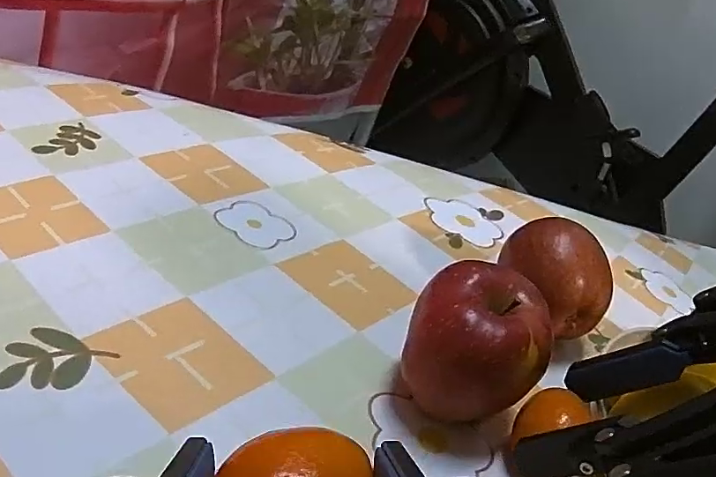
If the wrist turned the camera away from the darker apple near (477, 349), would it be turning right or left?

Left

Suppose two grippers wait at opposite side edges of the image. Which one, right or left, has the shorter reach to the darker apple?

Right

